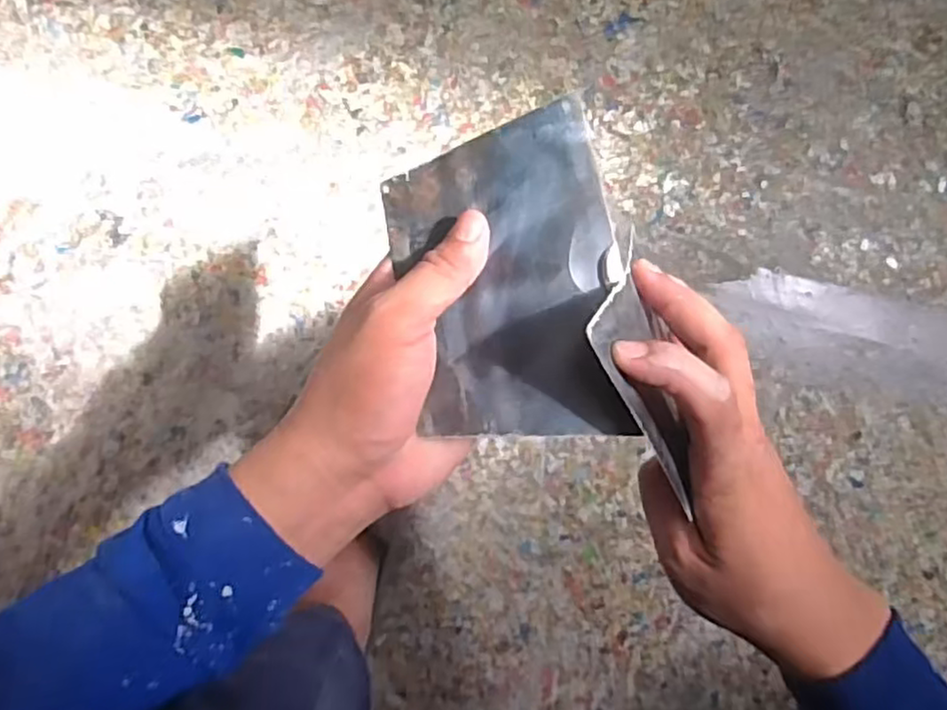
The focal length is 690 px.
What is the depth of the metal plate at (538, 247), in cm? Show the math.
Edges: (553, 101), (610, 437)
Real span ~ 14.6 cm
Span in pixels = sqrt((610 - 553)**2 + (437 - 101)**2) = 341 px
Depth = focal length * real span / span in pixels = 690 * 14.6 / 341 = 29.5 cm
